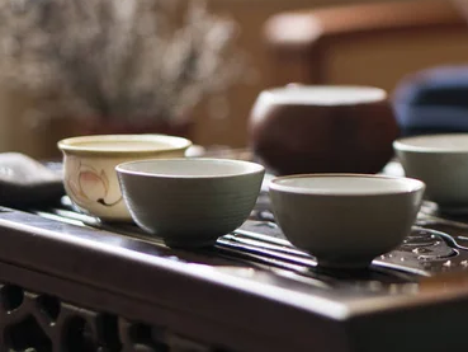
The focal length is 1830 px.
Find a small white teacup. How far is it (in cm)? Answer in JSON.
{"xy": [103, 164], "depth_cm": 99.1}
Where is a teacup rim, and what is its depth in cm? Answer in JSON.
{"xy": [302, 191], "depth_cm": 85.5}
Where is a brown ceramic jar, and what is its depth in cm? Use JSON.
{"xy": [322, 130], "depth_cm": 109.1}
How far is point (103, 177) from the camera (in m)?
0.988
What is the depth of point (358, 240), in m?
0.851
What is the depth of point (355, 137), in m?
1.094
